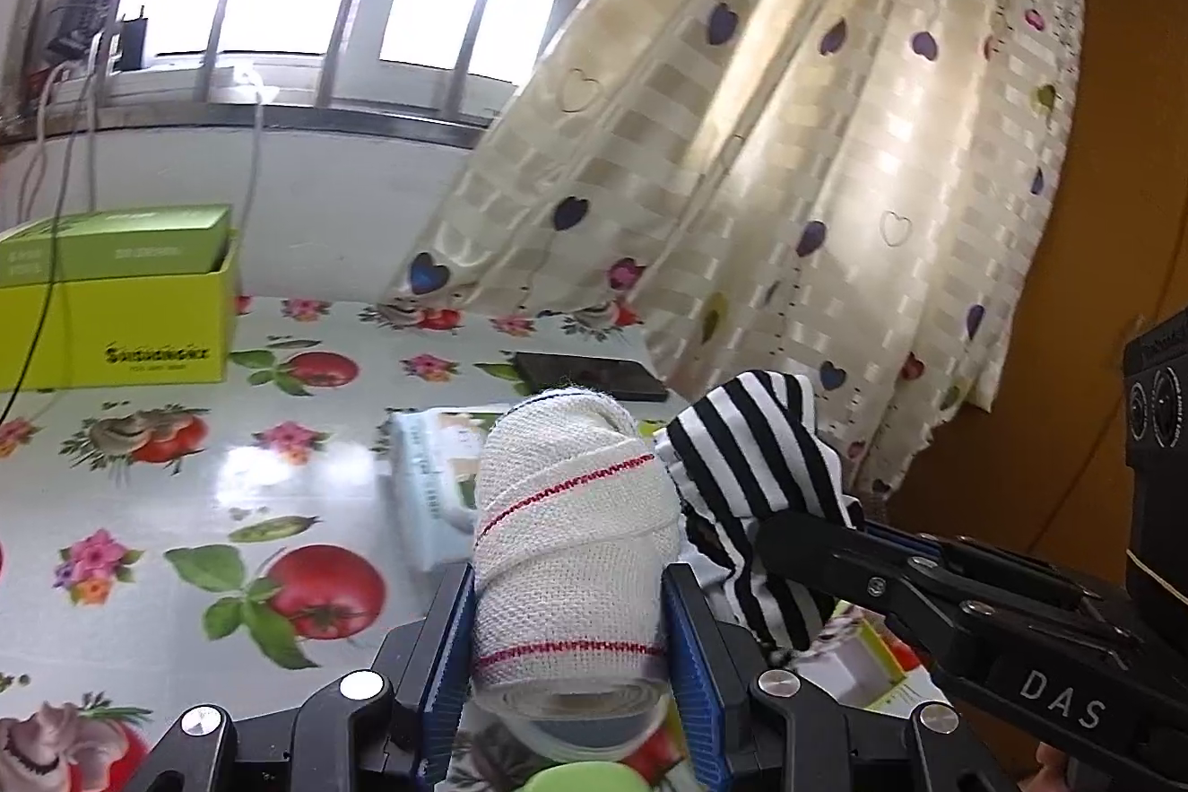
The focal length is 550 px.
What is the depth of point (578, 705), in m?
0.106
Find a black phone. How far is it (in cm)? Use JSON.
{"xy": [544, 369], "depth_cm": 55.6}
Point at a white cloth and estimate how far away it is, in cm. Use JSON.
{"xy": [578, 540], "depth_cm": 10.5}
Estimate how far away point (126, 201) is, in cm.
41.9
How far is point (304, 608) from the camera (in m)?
0.255
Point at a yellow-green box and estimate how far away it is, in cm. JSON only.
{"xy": [155, 329], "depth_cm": 34.2}
